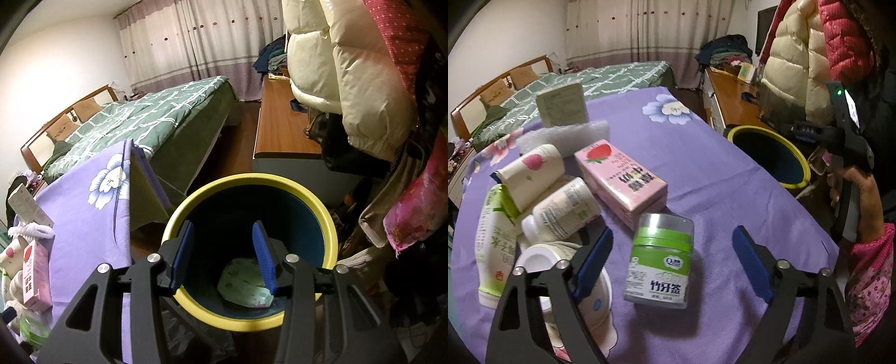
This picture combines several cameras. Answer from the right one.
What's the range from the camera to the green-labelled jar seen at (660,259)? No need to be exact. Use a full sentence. The distance between the camera and the green-labelled jar seen at (660,259) comes out to 11 cm.
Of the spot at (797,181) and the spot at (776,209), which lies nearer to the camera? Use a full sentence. Between the spot at (776,209) and the spot at (797,181), the nearer to the camera turns out to be the spot at (776,209).
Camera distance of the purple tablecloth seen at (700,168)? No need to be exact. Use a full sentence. From the look of it, the purple tablecloth seen at (700,168) is 24 cm from the camera.
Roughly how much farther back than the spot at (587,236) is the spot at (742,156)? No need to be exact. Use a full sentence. Taking the spot at (587,236) as the reference, the spot at (742,156) is farther away by 10 cm.
